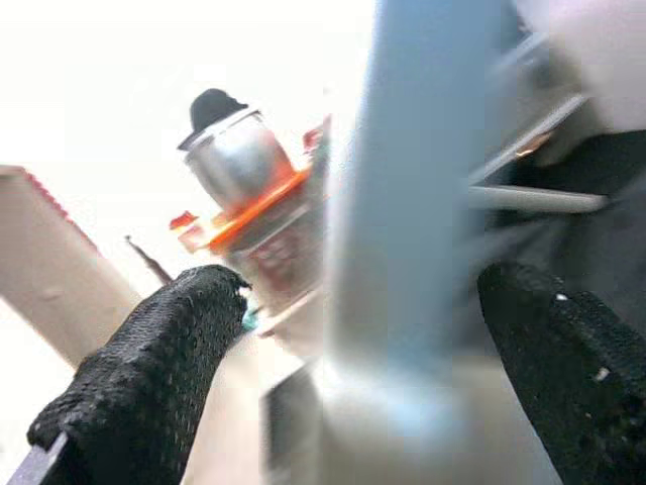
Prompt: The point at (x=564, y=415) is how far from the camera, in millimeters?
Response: The camera is 71 mm from the point at (x=564, y=415).

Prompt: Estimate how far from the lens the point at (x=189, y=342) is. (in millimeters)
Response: 74 mm from the camera.

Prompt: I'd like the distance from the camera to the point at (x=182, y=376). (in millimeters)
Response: The depth is 69 mm.

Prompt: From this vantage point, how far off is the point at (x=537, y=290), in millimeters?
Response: It's 77 mm away.

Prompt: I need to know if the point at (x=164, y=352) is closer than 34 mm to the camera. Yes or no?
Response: no

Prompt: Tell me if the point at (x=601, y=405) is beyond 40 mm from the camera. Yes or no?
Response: yes

